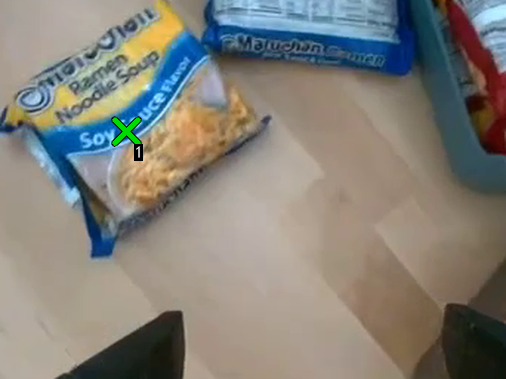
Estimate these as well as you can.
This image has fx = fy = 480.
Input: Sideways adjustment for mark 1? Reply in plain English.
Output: It comes to 0.090 metres left.
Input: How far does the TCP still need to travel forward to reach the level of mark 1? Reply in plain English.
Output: Looks like 0.184 metres.
